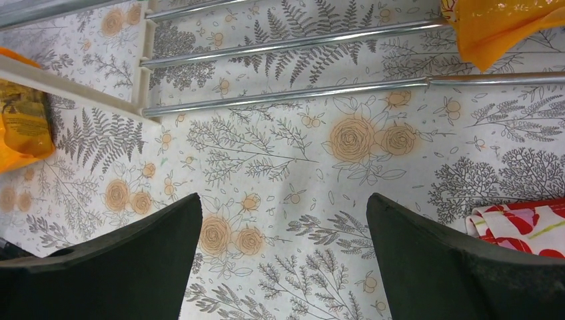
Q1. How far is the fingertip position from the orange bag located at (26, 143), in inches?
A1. 15.5in

